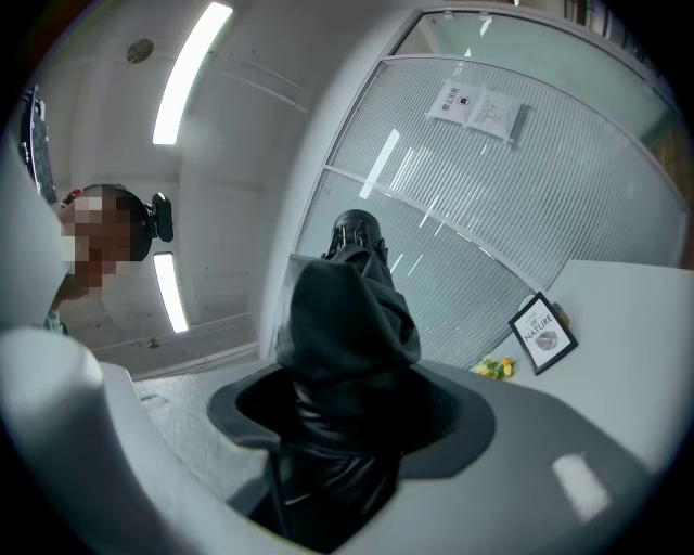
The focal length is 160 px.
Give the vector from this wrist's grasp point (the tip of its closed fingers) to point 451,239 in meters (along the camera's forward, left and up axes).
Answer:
(0.629, -0.528, 0.240)

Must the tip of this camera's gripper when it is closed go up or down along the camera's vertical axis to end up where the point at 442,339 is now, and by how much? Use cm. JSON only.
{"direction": "down", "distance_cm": 30.5}

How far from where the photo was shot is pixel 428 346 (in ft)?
2.830

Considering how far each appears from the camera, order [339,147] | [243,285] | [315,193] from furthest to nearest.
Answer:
[243,285], [315,193], [339,147]

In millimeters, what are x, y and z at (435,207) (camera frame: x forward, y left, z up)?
(765, -458, 361)

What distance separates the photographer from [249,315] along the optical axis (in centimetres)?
290.1

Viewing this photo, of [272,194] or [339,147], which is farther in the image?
[272,194]

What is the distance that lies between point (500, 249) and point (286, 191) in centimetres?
195.0

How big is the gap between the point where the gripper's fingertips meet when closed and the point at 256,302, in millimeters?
2914

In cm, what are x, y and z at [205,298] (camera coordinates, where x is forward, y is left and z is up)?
(227.9, 246.1, -39.1)

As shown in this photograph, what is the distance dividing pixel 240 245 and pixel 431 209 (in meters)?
2.651

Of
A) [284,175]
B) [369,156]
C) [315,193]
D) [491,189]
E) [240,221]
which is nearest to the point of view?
[491,189]

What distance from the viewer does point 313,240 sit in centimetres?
142.7

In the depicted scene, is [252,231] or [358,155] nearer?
[358,155]

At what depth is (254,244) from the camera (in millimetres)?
2366

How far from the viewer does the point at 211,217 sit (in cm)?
182.8

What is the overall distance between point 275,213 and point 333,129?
1.150m

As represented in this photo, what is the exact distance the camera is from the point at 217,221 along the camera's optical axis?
190.7cm

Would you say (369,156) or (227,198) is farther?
(227,198)

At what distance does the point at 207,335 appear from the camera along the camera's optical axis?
238.3 centimetres

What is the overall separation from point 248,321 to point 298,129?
336.8 centimetres

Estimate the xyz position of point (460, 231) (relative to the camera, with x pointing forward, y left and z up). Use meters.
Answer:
(0.699, -0.551, 0.220)

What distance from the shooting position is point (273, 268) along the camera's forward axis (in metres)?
1.976

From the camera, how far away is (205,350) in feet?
7.779

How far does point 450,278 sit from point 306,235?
1.245 meters

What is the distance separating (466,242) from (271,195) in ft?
7.147

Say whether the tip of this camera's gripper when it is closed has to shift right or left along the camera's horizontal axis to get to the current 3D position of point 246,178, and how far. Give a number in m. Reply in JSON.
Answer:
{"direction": "left", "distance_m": 1.394}
